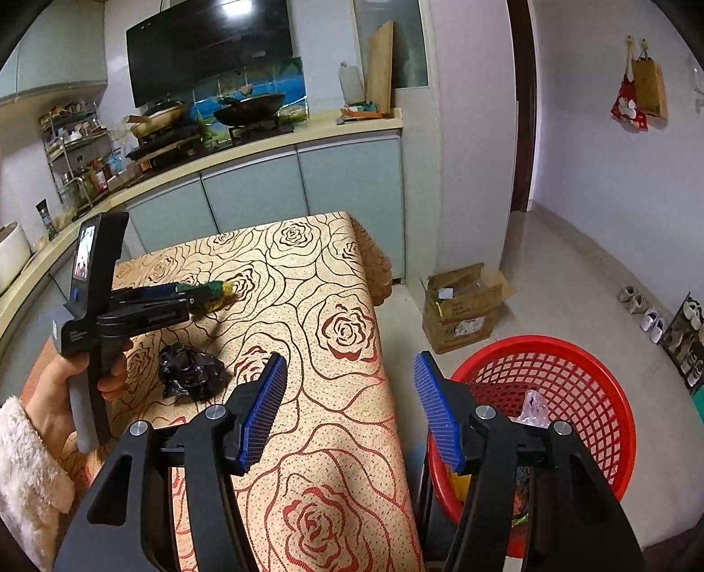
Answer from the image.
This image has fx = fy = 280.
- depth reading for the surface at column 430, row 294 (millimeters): 1002
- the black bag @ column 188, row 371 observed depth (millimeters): 191
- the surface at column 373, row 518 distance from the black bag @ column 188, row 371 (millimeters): 178
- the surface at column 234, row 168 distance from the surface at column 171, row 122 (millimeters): 450
